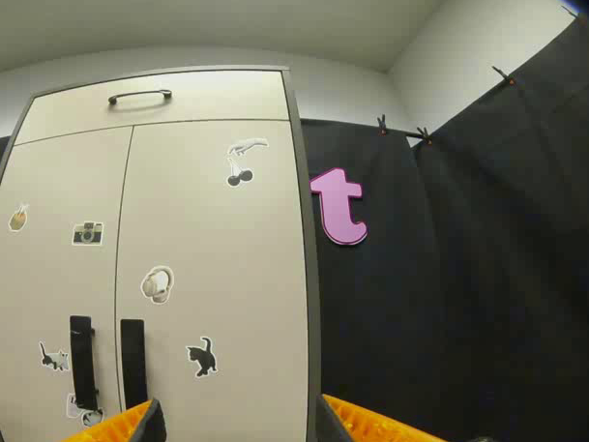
- depth at the spot at pixel 44,256 (m): 0.33
- depth at the spot at pixel 402,245 (m): 1.05
- depth at the spot at pixel 235,41 (m): 1.84
- depth at the spot at pixel 371,88 (m): 1.94
- depth at the spot at pixel 95,97 (m): 0.44
- depth at the spot at pixel 454,81 (m): 1.43
- measured depth of the spot at pixel 32,85 (m): 1.28
- est. distance the spot at pixel 235,41 to the spot at pixel 32,85 (m): 1.41
